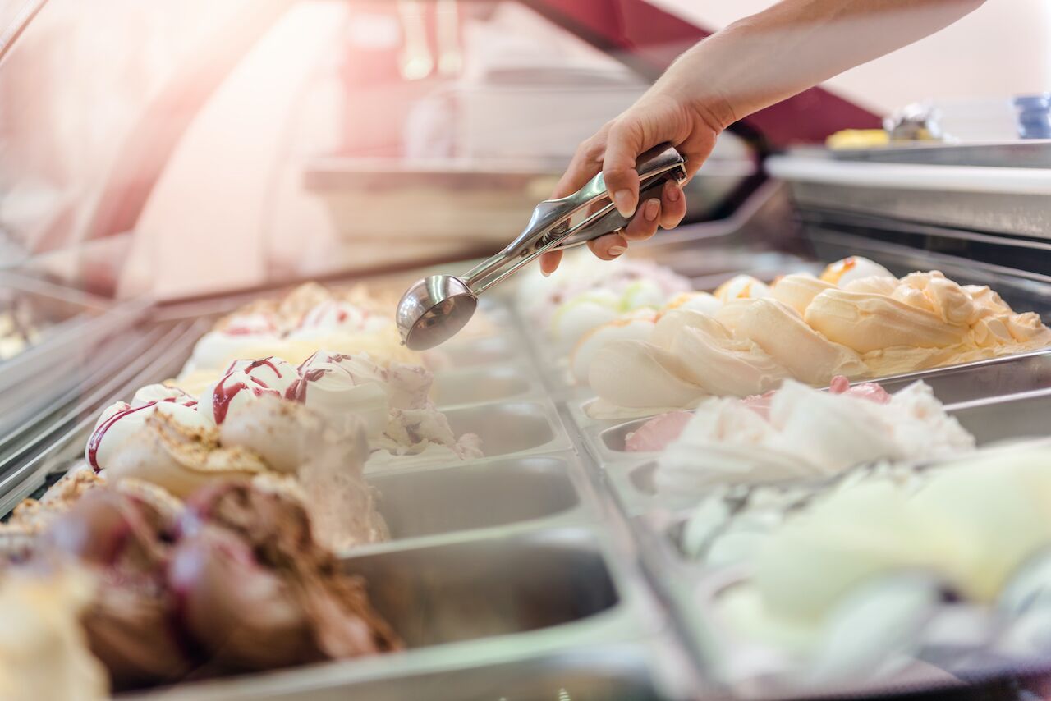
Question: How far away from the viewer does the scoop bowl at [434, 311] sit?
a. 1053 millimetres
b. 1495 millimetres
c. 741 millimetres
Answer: c.

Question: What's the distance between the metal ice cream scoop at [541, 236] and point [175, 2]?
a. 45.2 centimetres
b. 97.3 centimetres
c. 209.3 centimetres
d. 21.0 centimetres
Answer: a.

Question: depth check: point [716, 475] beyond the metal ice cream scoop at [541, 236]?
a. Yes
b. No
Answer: b.

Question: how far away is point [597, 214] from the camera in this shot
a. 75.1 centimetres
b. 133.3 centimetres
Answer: a.

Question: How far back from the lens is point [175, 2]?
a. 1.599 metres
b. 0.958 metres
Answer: b.

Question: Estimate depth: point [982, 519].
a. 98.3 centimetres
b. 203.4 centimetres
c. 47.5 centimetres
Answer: c.

